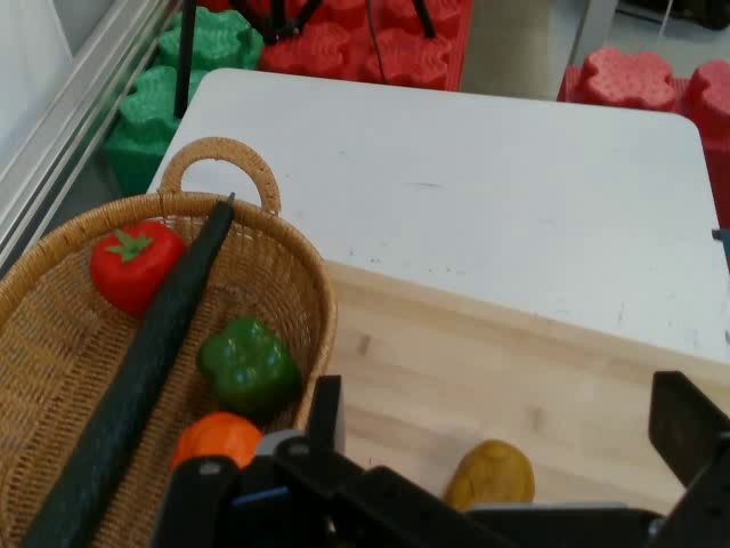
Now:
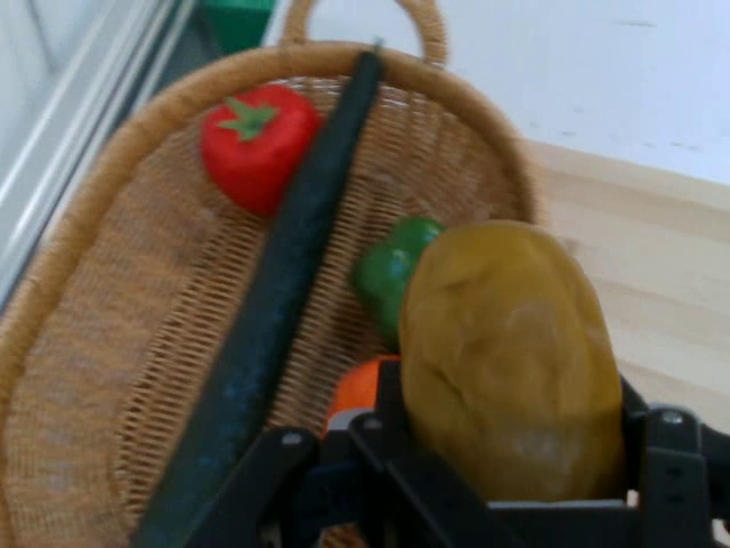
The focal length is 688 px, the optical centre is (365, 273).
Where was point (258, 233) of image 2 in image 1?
[131, 329]
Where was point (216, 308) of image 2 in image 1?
[92, 387]
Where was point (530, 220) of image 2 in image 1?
[326, 320]
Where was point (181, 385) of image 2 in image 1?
[60, 446]
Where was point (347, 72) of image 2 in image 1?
[207, 214]
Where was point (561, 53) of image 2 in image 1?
[373, 204]
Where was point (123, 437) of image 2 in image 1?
[11, 487]
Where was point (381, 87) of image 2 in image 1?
[234, 225]
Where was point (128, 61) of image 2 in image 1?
[34, 192]
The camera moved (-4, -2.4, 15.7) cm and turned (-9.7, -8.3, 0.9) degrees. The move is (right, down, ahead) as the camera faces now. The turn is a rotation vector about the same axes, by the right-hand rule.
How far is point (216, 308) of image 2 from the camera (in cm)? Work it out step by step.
In image 1: (92, 387)
Lens distortion: small
With the camera's turn undone = (92, 387) rotated by (9.7, 8.3, -0.9) degrees = (206, 270)
Shift in y = 270 - 308 = -38 px
Pixels from centre = 270 - 273 = -3 px
Depth = (focal length · move down - pixels from centre · move ahead) / shift = (688 · (-2.4) - (-3) · 15.7) / (-38) = (-1651.2 - (-47.1)) / (-38) = -1604.1 / (-38) = 42.2 cm
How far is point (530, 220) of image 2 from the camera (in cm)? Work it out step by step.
In image 1: (326, 320)
Lens distortion: small
With the camera's turn undone = (326, 320) rotated by (9.7, 8.3, -0.9) degrees = (426, 203)
Shift in x = 426 - 530 = -104 px
Pixels from centre = 426 - 365 = 61 px
Depth = (focal length · move right - pixels from centre · move ahead) / shift = (688 · (-4) - 61 · 15.7) / (-104) = (-2752 - 957.7) / (-104) = -3709.7 / (-104) = 35.7 cm
